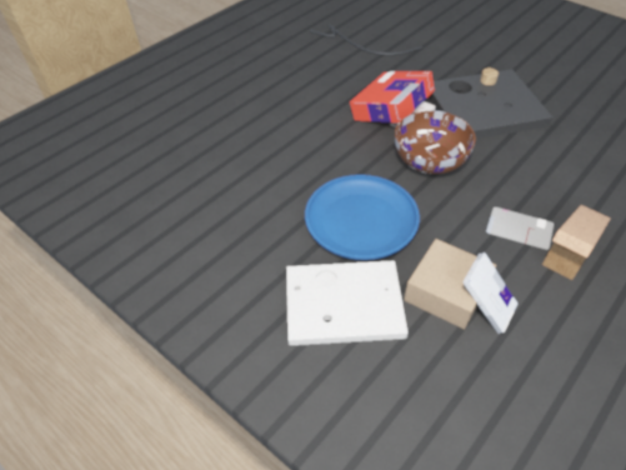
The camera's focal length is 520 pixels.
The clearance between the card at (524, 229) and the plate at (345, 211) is 98 mm.
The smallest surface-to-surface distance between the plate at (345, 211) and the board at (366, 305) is 5 mm.
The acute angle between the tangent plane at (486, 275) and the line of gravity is 44 deg.
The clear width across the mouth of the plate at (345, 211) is 152 mm.
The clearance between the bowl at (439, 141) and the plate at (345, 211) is 39 mm.
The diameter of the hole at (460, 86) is 41 mm.
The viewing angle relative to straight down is 42 deg.
